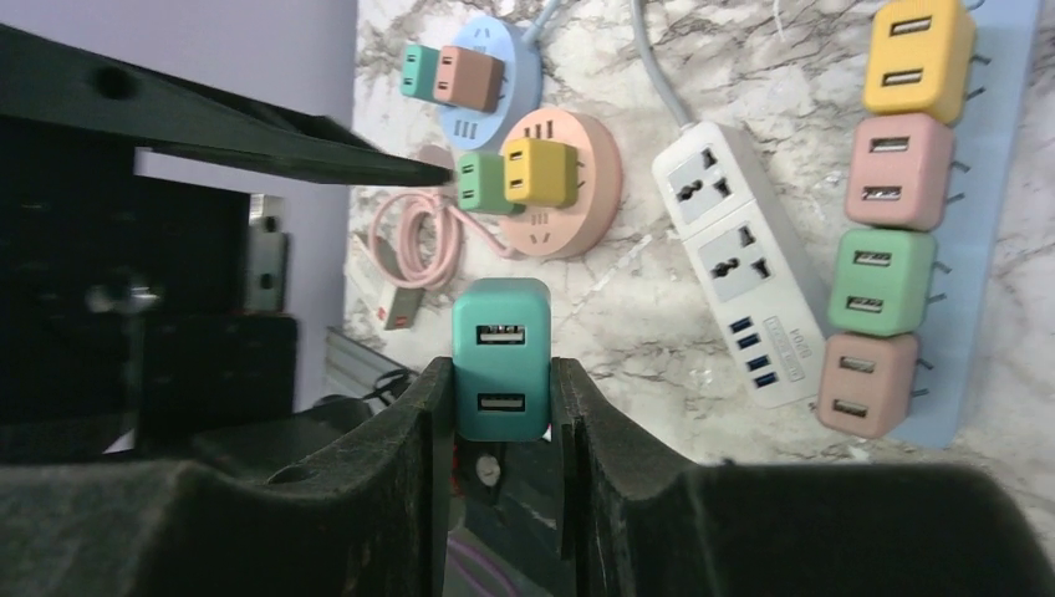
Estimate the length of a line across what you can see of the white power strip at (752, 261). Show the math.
Physical span ≈ 5.5 cm
Edge pixels: (701, 284), (800, 240)
Apparent span = √((800 − 701)² + (284 − 240)²) = 108 px
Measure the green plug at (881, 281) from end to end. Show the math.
Physical span ≈ 4.0 cm
Edge pixels: (873, 335), (890, 231)
Apparent span = √((890 − 873)² + (335 − 231)²) = 105 px
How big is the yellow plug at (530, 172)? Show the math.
Physical span ≈ 5.0 cm
Edge pixels: (504, 172), (576, 172)
Apparent span = 576 − 504 = 72 px
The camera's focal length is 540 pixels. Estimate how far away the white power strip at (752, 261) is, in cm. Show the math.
Distance from the camera = focal length × physical span ÷ apparent span = 540 × 5.5 ÷ 108 = 27.5 cm
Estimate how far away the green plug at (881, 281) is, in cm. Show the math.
Distance from the camera = focal length × physical span ÷ apparent span = 540 × 4.0 ÷ 105 = 20.6 cm
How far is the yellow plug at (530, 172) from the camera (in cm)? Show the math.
Distance from the camera = focal length × physical span ÷ apparent span = 540 × 5.0 ÷ 72 = 37.5 cm
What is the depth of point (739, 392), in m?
0.323
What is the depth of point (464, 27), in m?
0.456
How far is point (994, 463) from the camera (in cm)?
23.7
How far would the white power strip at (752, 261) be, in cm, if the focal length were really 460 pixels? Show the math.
Distance from the camera = focal length × physical span ÷ apparent span = 460 × 5.5 ÷ 108 = 23.4 cm
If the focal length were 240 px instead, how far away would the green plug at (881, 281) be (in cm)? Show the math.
Distance from the camera = focal length × physical span ÷ apparent span = 240 × 4.0 ÷ 105 = 9.1 cm
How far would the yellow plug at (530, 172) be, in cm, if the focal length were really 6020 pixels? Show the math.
Distance from the camera = focal length × physical span ÷ apparent span = 6020 × 5.0 ÷ 72 = 418.1 cm
